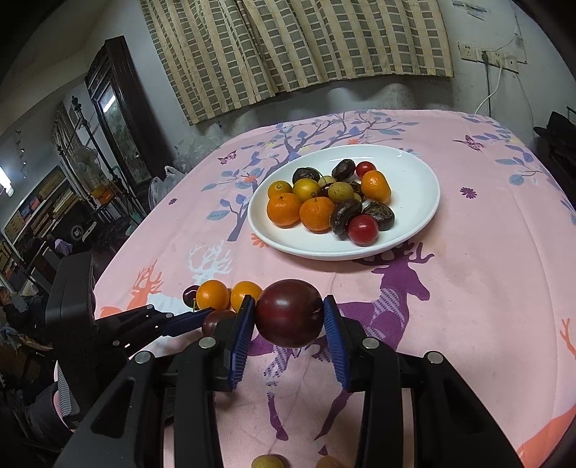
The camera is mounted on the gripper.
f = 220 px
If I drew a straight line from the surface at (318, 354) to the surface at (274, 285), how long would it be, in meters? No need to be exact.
0.09m
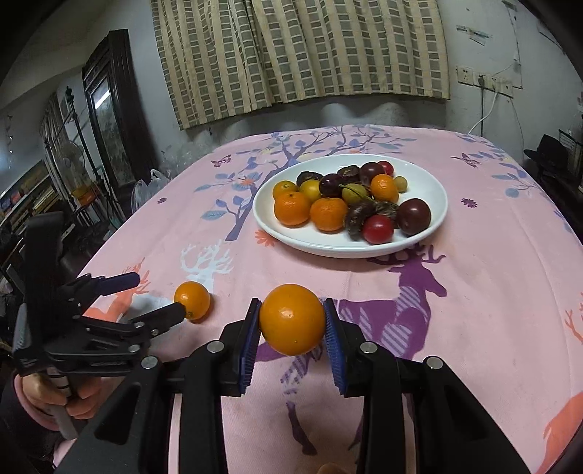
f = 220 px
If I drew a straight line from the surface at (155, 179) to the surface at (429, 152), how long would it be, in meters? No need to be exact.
1.30m
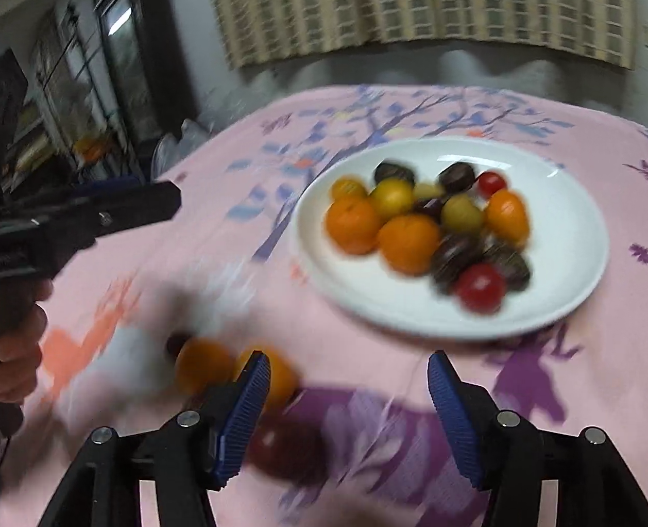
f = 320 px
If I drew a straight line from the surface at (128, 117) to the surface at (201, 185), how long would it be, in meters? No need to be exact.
1.62m
